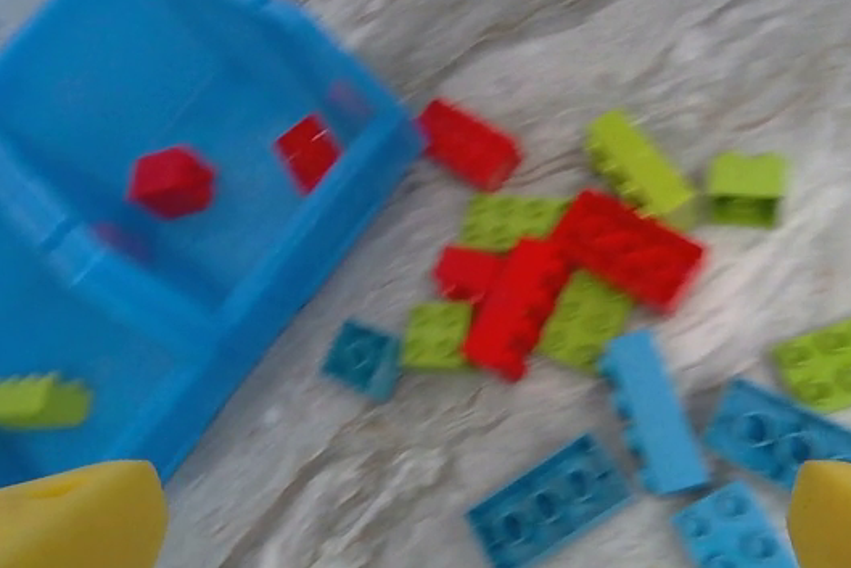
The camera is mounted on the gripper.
If the camera swivels sideways, in which direction, left or right, does the blue brick at [576, 488] get centred before it is lost?
[1] right [2] left
[1] right
To slide the lime brick at [591, 311] to the horizontal centre of the photo, which way should it move, right or left?
[1] left [2] right
[1] left
